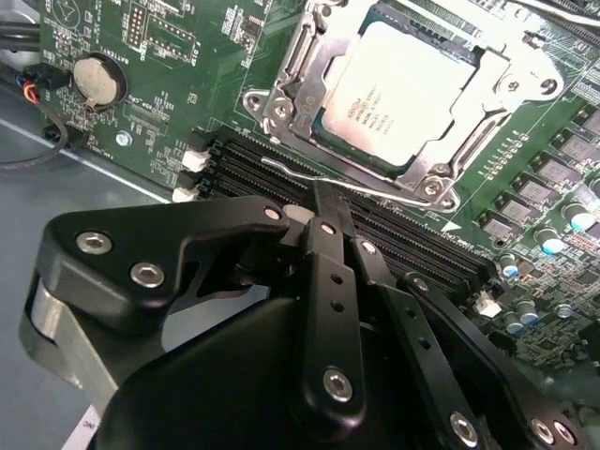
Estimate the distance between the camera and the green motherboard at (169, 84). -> Around 16.0 centimetres
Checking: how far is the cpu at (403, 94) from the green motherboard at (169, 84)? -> Around 9.8 centimetres
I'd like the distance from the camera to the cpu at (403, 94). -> Around 13.5 centimetres
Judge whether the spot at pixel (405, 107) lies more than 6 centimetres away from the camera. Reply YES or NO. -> YES
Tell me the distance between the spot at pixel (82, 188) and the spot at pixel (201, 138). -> Around 6.6 centimetres
